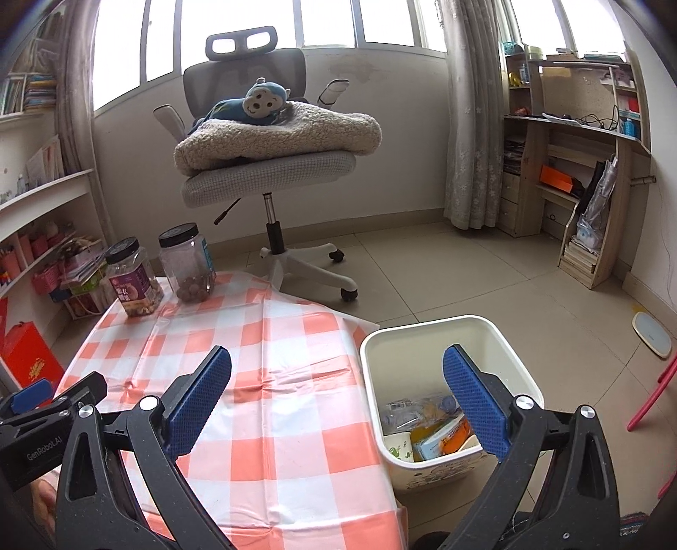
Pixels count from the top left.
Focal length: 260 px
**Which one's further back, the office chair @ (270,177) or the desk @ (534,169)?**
I think the desk.

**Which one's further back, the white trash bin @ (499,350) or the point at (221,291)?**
I think the point at (221,291).

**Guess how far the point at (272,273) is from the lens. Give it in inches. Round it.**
I'd say 35in.

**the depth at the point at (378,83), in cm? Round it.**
Roughly 110cm from the viewpoint.

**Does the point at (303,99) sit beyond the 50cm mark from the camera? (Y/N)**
Y

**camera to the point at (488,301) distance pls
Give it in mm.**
Estimated at 829mm.

